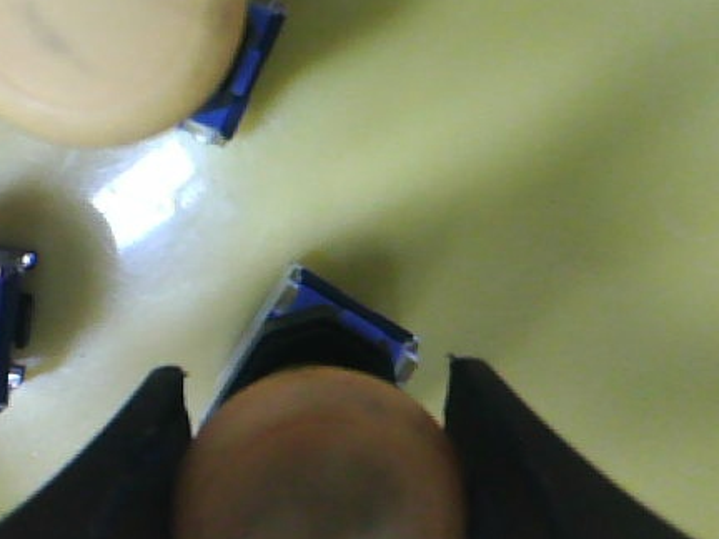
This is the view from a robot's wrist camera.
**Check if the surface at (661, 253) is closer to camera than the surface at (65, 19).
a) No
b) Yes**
a) No

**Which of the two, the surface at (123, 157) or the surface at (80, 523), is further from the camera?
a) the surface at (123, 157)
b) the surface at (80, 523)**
a) the surface at (123, 157)

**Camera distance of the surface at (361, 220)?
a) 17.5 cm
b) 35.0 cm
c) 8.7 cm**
a) 17.5 cm

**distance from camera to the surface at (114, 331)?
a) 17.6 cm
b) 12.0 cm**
a) 17.6 cm

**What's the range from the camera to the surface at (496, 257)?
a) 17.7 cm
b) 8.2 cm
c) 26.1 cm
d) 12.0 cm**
a) 17.7 cm

